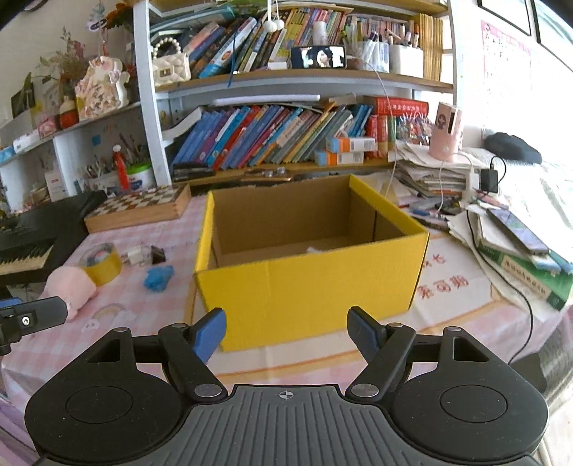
Q: Quick one: depth of the yellow cardboard box located at column 308, row 289?
[1] 855 mm
[2] 465 mm
[3] 253 mm
[4] 138 mm
A: [3] 253 mm
Q: Can you see whether the spot at column 431, row 179 or the spot at column 445, row 220 is farther from the camera?
[1] the spot at column 431, row 179
[2] the spot at column 445, row 220
A: [1] the spot at column 431, row 179
Q: What distance separates the spot at column 455, row 195 from the camera?
[1] 1550 mm
[2] 2503 mm
[3] 594 mm
[4] 960 mm
A: [3] 594 mm
Q: From this vantage point, how far off is the spot at column 478, row 118?
[1] 954 mm
[2] 488 mm
A: [1] 954 mm
